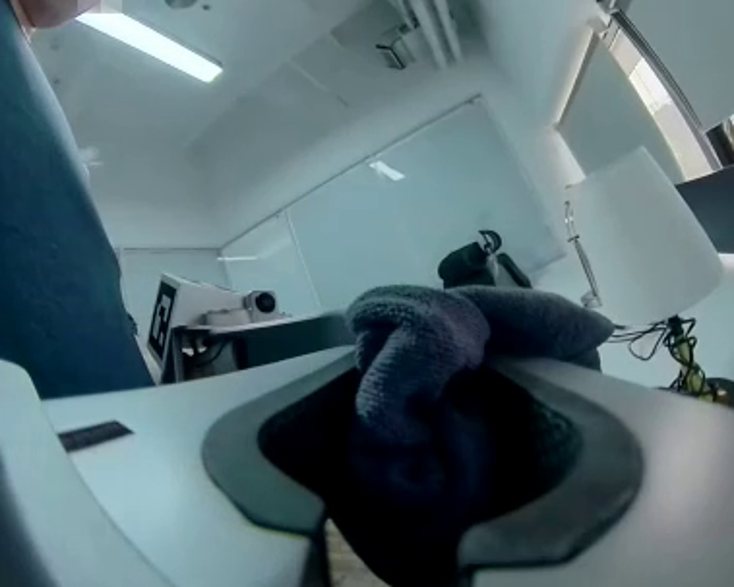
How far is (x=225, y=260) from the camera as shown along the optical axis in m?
4.094

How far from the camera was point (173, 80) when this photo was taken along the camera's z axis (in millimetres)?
2554

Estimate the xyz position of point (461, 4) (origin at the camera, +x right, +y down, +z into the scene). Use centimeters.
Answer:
(84.9, -289.3, 191.2)

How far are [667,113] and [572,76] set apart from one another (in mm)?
748

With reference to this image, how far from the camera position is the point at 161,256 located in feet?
11.622

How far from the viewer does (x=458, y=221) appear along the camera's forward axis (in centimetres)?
261.9

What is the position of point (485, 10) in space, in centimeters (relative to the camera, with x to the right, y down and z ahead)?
(85.5, -220.0, 146.4)

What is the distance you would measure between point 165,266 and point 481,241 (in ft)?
12.368

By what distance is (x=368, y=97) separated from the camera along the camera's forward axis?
2714mm

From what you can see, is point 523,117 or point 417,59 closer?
point 523,117

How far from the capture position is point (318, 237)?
3305mm

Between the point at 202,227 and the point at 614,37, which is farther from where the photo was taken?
the point at 202,227

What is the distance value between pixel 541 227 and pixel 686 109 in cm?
185.3

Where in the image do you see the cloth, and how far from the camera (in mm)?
(430, 369), 80 mm

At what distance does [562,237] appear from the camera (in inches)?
87.84

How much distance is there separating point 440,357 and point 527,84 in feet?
7.999

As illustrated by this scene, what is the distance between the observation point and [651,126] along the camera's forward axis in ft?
2.285

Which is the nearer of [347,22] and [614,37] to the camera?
[614,37]
